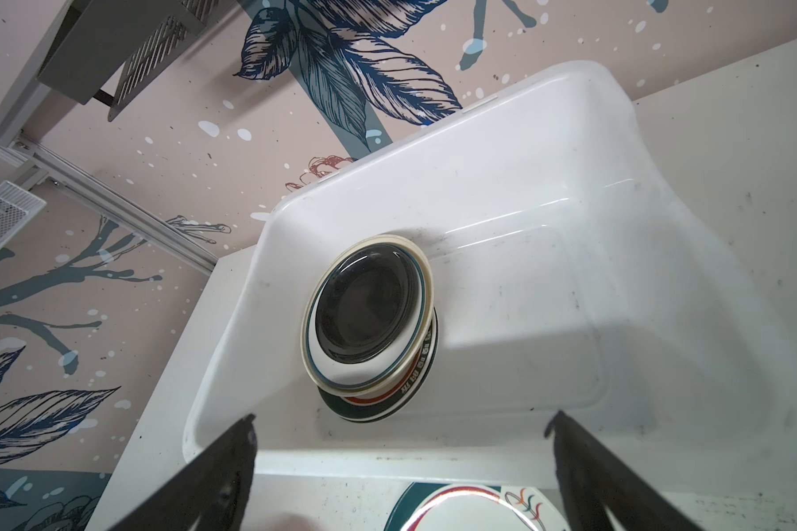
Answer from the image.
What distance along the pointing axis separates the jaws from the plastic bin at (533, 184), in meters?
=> 0.302 meters.
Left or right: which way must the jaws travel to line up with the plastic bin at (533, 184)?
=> Right.
